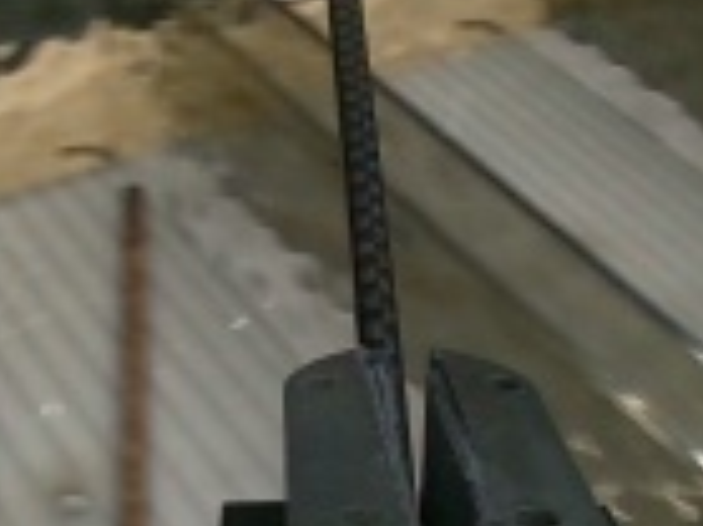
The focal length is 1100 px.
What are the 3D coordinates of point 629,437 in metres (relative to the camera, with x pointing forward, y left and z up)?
(0.210, -0.053, -0.034)

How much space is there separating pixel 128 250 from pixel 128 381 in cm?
5.0

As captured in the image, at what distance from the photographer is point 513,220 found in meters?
0.245

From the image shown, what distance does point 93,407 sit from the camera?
27.9cm

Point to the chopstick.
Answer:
(356, 123)

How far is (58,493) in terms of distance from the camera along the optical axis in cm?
25.9

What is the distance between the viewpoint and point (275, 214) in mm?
285

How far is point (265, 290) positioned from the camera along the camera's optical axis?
30.1cm

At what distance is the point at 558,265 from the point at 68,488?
0.127m

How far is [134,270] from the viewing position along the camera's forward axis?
316 millimetres

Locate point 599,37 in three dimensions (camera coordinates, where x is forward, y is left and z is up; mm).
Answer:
(422, -91, 83)

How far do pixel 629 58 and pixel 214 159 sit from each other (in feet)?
0.591

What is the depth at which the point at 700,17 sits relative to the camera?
0.379 meters

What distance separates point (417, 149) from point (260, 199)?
0.047m

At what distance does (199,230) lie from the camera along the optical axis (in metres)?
0.323

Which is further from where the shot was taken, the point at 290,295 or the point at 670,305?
the point at 670,305
